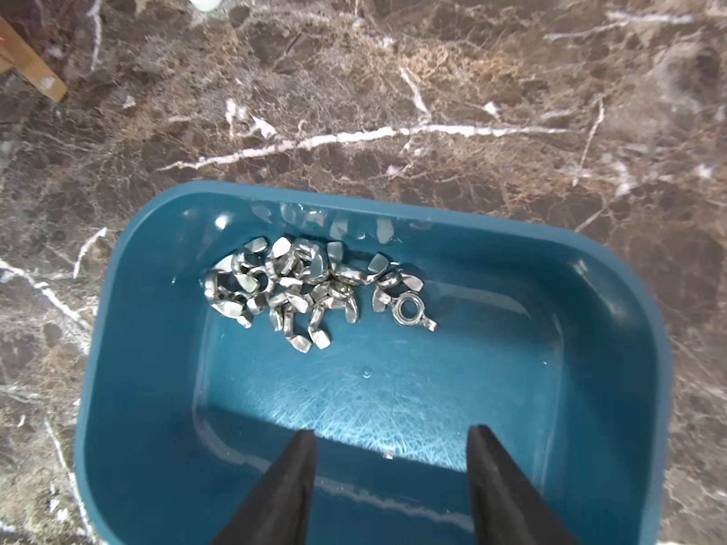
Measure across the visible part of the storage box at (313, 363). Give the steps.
Physical size: about 24.8 cm
Opposite edges: (88, 363), (672, 363)
Apparent size = 672 - 88 = 584 px
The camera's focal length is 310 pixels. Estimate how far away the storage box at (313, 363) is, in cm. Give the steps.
Distance from the camera = focal length * physical size / apparent size = 310 * 24.8 / 584 = 13.2 cm
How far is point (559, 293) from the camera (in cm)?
17.0
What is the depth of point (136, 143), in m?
0.228
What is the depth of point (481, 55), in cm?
19.8
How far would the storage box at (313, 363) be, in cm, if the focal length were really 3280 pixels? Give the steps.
Distance from the camera = focal length * physical size / apparent size = 3280 * 24.8 / 584 = 139.3 cm
